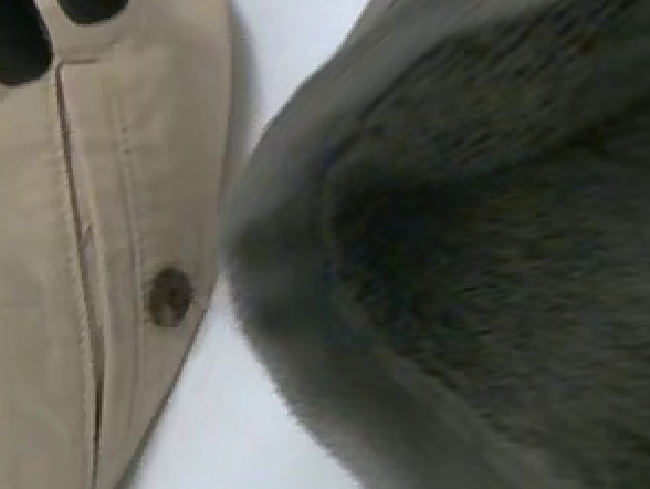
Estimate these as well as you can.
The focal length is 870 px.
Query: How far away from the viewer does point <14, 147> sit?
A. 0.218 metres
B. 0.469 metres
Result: A
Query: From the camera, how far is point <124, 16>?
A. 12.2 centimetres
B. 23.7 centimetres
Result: B
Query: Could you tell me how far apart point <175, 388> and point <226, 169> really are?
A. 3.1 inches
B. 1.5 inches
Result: A
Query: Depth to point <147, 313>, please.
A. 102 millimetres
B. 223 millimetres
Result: B
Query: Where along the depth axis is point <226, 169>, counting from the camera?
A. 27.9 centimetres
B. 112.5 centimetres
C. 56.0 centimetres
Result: A
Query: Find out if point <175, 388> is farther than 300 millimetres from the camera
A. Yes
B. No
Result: B
